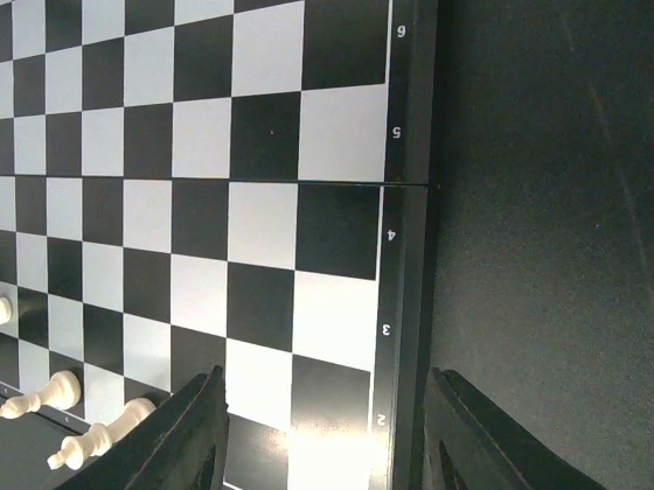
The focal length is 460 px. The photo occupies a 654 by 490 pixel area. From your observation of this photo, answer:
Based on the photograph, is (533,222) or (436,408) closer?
(436,408)

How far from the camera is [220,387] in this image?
89mm

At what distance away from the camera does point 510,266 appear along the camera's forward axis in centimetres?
14.8

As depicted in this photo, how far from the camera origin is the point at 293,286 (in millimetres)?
169

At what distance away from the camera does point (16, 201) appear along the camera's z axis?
0.825ft

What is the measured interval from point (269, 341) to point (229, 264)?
3.4 centimetres

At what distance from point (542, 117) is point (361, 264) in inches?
2.85

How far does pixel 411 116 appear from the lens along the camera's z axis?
5.68 inches

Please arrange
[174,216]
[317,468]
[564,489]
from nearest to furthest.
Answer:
[564,489] → [317,468] → [174,216]

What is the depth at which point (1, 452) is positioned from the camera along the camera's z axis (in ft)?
1.02

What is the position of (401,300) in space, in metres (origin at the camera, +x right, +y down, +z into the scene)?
(0.024, 0.018, 0.150)

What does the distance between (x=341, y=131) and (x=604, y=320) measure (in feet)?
0.33

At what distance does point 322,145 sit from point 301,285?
5.1cm

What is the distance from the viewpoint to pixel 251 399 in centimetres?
18.2

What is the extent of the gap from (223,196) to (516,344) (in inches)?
4.67

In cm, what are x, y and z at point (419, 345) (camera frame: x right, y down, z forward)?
(3.1, 3.4, 15.4)

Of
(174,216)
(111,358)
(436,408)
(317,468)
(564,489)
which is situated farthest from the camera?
(111,358)

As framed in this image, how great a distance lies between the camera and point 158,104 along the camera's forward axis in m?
0.19

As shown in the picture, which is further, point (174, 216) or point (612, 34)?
point (174, 216)

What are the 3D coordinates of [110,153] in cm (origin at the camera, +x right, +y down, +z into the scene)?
(-10.2, -4.3, 21.1)

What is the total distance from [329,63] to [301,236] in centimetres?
6.1

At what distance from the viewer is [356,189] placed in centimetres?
15.4
